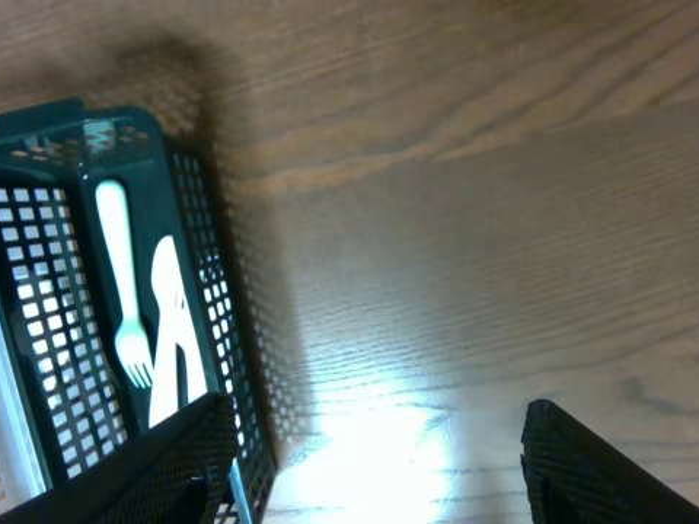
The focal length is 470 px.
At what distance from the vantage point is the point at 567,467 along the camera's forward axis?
0.073 metres

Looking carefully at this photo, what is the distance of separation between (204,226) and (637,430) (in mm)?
335

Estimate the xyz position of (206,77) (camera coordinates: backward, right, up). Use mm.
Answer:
(-342, -102, 132)

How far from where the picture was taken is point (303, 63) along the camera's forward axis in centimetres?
33.0

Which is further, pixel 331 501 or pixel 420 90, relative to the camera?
pixel 331 501

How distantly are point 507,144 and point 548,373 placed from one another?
0.165 m

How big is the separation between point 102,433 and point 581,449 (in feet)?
1.200

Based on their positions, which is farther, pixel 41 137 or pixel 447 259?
pixel 447 259

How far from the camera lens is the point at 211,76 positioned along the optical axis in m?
0.341

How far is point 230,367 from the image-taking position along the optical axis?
0.319 m

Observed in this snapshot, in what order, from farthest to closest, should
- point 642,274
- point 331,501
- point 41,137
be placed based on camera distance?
point 331,501, point 642,274, point 41,137

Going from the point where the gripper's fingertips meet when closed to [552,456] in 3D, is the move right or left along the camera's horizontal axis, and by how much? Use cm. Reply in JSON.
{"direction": "right", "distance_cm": 2.9}

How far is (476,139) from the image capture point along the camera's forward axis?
0.319 m

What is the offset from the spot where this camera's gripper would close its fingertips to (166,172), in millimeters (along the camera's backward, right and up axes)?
(-178, -108, 85)

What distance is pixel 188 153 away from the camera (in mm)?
312

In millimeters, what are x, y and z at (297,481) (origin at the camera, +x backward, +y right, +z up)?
(-374, -40, -172)

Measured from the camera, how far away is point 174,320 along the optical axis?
0.354 meters

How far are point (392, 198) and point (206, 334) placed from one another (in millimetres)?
152

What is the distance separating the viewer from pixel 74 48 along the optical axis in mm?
354

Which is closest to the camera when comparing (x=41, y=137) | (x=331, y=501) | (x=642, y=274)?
(x=41, y=137)

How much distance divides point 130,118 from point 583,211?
0.944ft

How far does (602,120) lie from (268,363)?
29.3cm

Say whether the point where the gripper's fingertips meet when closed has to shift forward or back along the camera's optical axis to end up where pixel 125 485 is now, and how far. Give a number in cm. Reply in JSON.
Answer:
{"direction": "back", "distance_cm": 3.5}

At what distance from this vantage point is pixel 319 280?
13.75 inches

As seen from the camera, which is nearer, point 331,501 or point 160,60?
point 160,60

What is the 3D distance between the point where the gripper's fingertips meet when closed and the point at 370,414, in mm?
275

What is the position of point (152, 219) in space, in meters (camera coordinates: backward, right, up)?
(-0.356, -0.145, 0.032)
